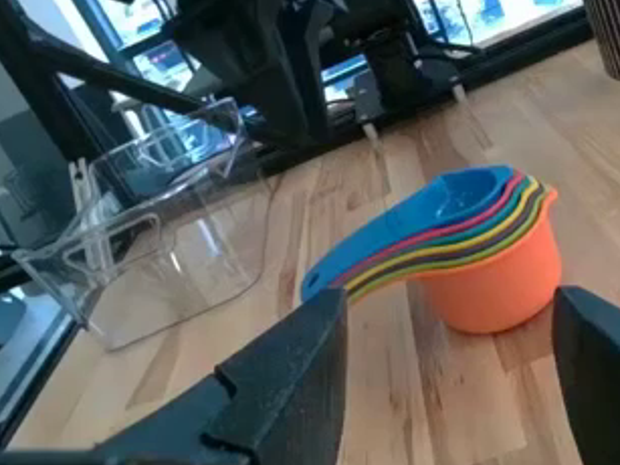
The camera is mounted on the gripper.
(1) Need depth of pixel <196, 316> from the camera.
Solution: 55.4 centimeters.
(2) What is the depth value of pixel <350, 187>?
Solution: 64.1 centimeters.
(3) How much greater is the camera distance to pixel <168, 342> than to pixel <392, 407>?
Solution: 19.0 centimeters.
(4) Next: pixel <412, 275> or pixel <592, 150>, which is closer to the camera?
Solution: Pixel <412, 275>.
